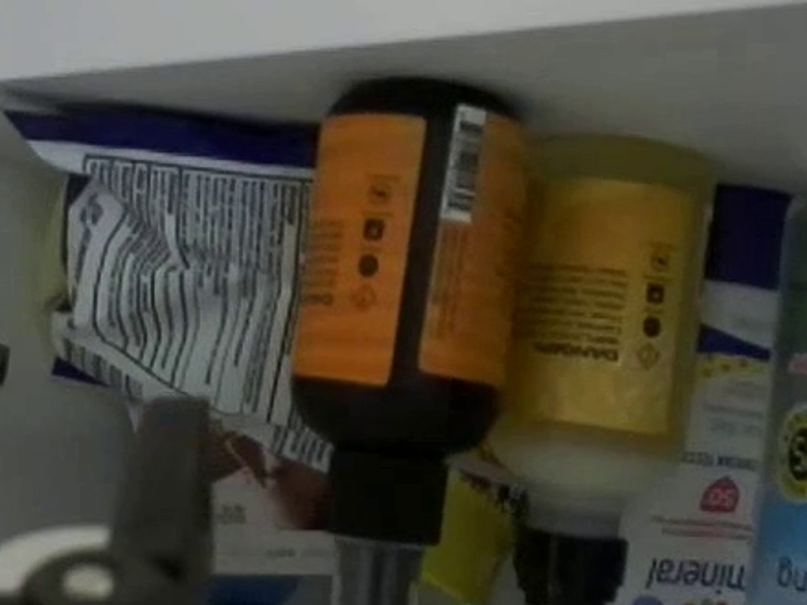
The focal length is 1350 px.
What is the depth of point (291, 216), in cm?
35.2
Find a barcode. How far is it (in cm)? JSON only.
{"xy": [464, 160], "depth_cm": 28.5}
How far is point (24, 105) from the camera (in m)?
0.367
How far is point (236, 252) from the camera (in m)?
0.360
